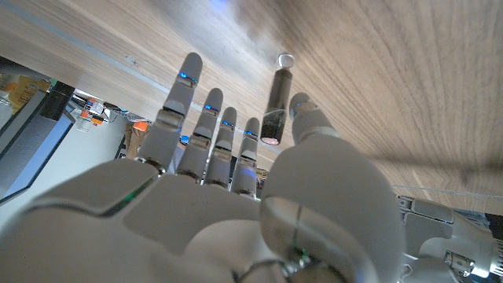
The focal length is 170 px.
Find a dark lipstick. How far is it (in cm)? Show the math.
Location: (275, 102)
Endpoints: (268, 144), (288, 54)
Size in pixels = sqrt((288 - 268)**2 + (144 - 54)**2) = 92 px
Actual size ~ 8.0 cm
Distance from the camera = focal length * actual size / size in pixels = 170 * 8.0 / 92 = 14.8 cm
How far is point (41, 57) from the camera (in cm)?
30.5
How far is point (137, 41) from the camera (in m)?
0.195
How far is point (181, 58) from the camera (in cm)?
20.3
